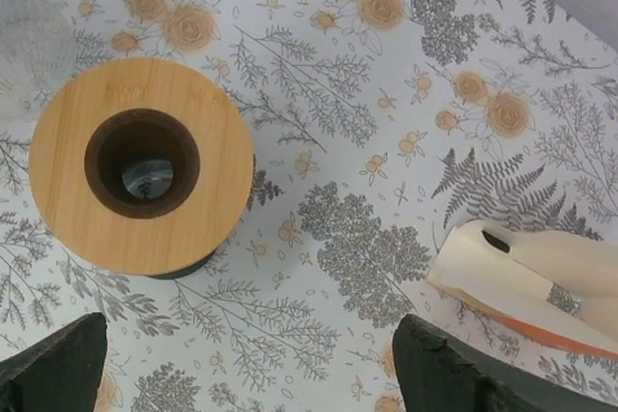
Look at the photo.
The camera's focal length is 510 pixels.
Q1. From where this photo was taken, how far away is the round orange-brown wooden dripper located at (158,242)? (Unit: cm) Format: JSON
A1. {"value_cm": 27.0}

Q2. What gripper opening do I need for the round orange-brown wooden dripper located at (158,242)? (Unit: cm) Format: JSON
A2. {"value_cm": 11.8}

